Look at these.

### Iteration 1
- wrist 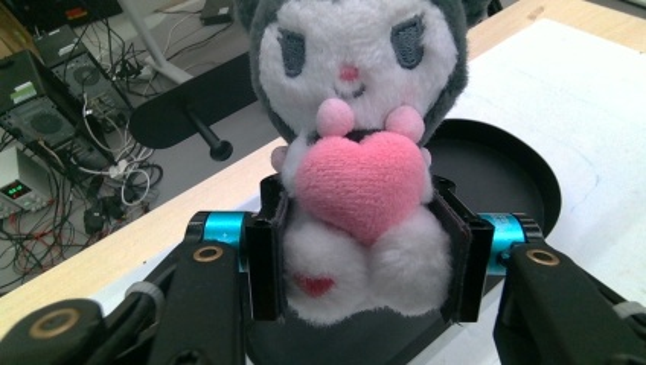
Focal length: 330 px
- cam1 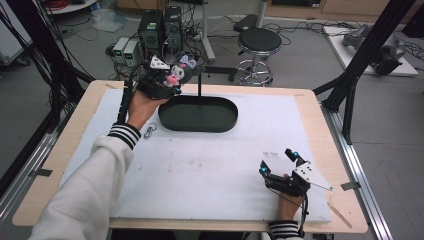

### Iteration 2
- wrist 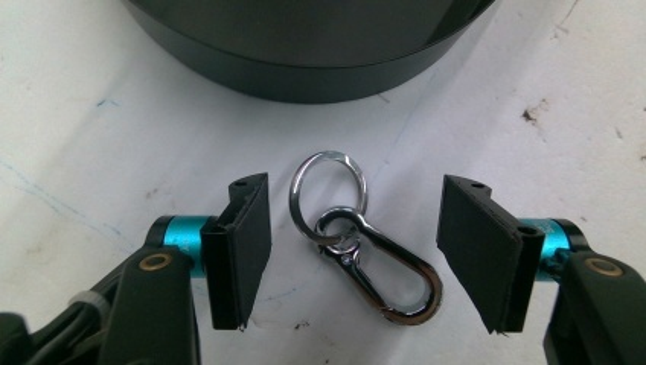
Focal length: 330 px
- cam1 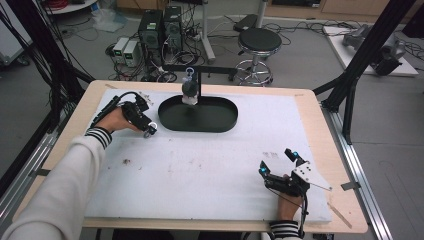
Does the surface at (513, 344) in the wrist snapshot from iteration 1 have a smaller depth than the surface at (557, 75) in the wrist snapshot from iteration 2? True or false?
true
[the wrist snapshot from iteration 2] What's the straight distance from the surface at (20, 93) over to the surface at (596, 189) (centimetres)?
approximately 20.9 centimeters
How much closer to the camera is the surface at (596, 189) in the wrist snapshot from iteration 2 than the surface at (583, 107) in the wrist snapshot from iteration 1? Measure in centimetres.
23.1 centimeters
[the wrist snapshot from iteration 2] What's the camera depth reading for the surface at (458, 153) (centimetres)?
approximately 12.2 centimeters
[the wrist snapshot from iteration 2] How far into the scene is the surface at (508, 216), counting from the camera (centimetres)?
approximately 7.1 centimeters
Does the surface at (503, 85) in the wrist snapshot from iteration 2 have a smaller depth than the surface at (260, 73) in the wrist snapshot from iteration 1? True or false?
false
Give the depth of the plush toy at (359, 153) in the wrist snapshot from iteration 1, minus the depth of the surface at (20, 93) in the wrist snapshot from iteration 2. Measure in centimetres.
-4.8 centimeters
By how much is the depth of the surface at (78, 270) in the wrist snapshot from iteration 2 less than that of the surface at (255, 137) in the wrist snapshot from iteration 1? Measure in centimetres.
121.2 centimeters
